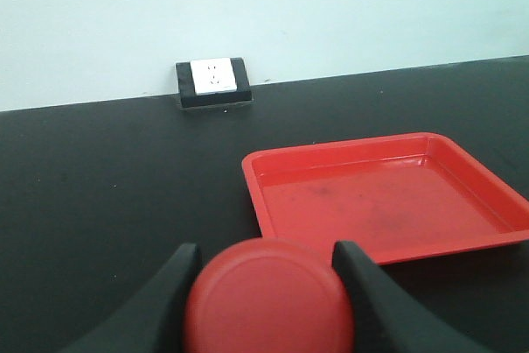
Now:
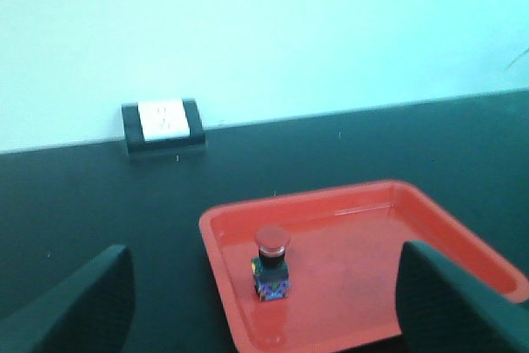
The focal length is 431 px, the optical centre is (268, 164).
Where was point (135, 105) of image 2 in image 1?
[188, 63]
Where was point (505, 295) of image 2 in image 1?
[521, 231]
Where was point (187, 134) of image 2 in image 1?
[235, 89]
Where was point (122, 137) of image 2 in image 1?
[176, 91]
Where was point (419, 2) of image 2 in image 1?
out of view
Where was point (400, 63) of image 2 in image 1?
[448, 21]
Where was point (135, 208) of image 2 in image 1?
[187, 151]
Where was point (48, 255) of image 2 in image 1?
[114, 186]
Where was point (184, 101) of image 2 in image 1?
[233, 60]
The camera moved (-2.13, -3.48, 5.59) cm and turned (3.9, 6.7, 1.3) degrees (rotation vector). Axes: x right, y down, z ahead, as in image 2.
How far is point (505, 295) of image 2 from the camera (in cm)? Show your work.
In image 1: (521, 231)
Lens distortion: small
Without the rotation = (521, 231) rotated by (-3.9, -6.7, -1.3) degrees = (462, 252)
Shift in x = 462 − 505 = -43 px
Pixels from centre = 462 − 268 = 194 px
Depth = (focal length × move right − pixels from centre × move ahead) / shift = (431 × (-2.13) − 194 × 5.59) / (-43) = (-918.03 − 1084.46) / (-43) = -2002.49 / (-43) = 46.6 cm
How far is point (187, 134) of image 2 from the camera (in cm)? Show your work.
In image 1: (235, 89)
Lens distortion: small
Without the rotation = (235, 89) rotated by (-3.9, -6.7, -1.3) degrees = (183, 119)
Shift in y = 119 − 134 = -15 px
Pixels from centre = 119 − 164 = -45 px
Depth = (focal length × move down − pixels from centre × move ahead) / shift = (431 × (-3.48) − (-45) × 5.59) / (-15) = (-1499.88 − (-251.55)) / (-15) = -1248.33 / (-15) = 83.2 cm
